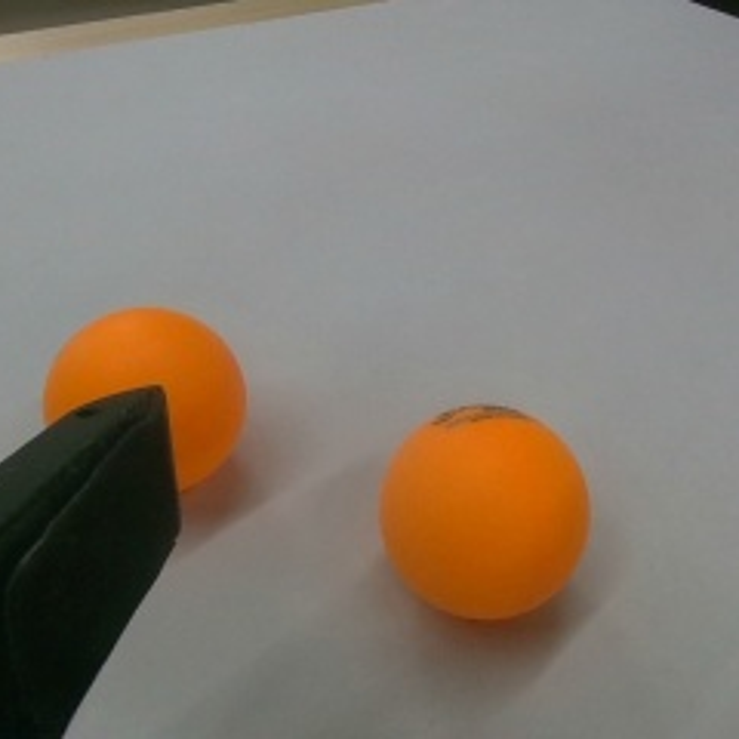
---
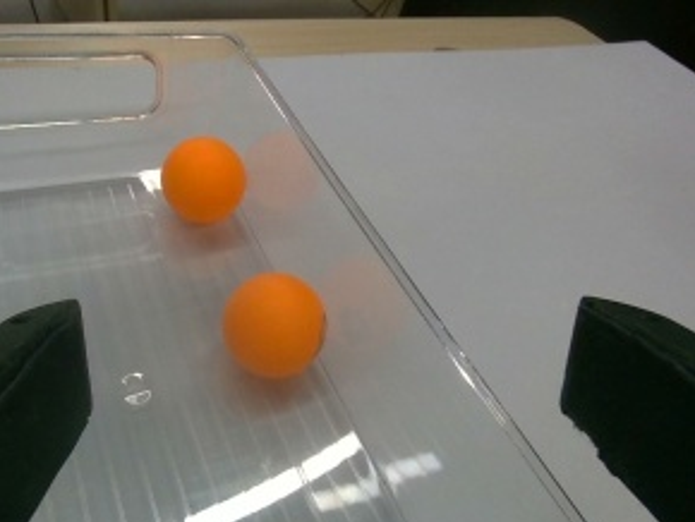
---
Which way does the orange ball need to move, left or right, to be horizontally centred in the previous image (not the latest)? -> left
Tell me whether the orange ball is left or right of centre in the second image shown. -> left
